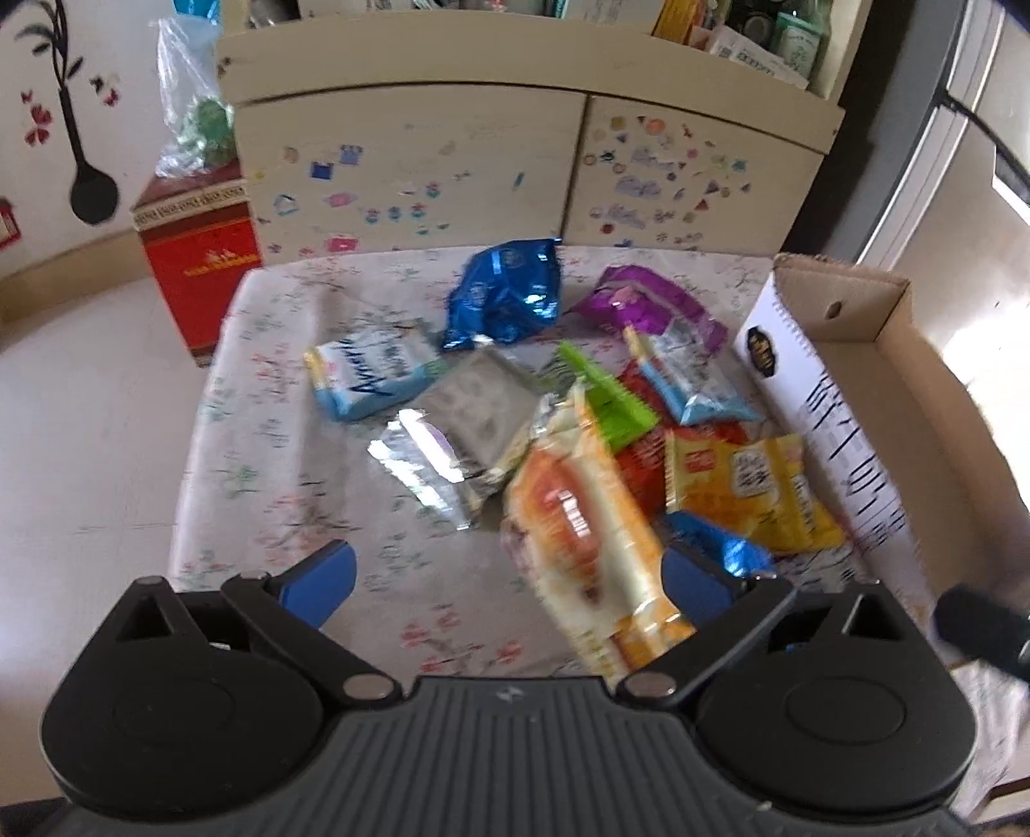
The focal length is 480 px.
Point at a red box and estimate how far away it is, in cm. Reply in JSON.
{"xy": [194, 228], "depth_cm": 45.8}
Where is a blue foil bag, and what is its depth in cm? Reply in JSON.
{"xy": [506, 297], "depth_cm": 29.2}
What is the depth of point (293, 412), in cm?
26.6
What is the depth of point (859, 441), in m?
0.221
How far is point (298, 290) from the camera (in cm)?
34.1
